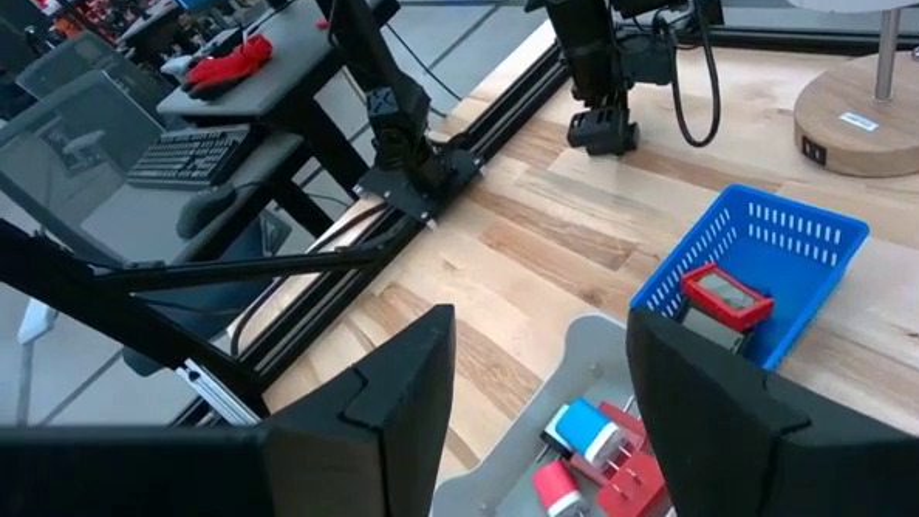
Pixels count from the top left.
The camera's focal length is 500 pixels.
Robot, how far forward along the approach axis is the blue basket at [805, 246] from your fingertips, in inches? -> Approx. 11.7 in
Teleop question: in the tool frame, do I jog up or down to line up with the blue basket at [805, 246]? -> Down
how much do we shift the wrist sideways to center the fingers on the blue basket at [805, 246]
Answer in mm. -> 251 mm right
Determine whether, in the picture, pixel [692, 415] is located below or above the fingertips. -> Below
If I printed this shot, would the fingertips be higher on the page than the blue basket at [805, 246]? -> No
